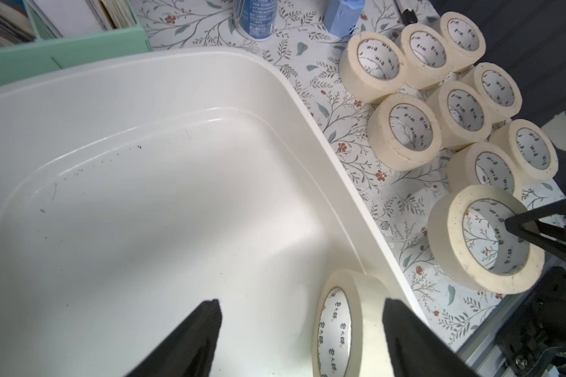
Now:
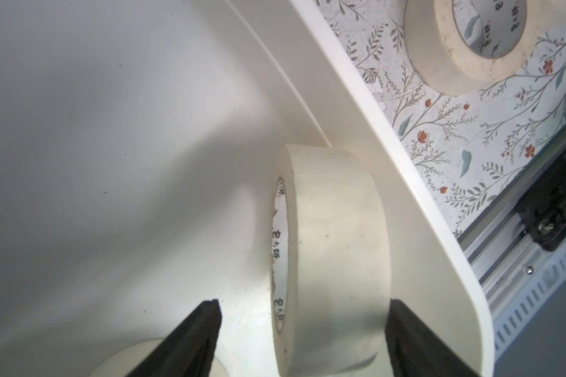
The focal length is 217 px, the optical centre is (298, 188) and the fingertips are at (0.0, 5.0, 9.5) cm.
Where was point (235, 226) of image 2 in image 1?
[292, 313]
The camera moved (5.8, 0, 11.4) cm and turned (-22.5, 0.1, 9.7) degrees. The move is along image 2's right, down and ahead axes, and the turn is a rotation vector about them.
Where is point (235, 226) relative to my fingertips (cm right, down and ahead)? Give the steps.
Same point in image 1: (292, 313)
Lens distortion: small
Without the rotation = (292, 313) rotated by (22.5, -0.1, -9.7) degrees = (304, 216)
Disparity in x = 304 - 235 = 69 px
Pixels from centre = 304 - 298 = 6 px
Depth = (focal length * move right - pixels from centre * move ahead) / disparity = (217 * 5.8 - 6 * 11.4) / 69 = (1258.6 - 68.4) / 69 = 1190.2 / 69 = 17.2 cm
Right of the camera: about -5.0 cm
Down from the camera: about 2.8 cm
From the fingertips = (right, down, depth) - fingertips = (-5.0, 2.8, 17.2) - (0.0, 5.0, 9.5) = (-5.0, -2.2, 7.7) cm
Between the fingers? no
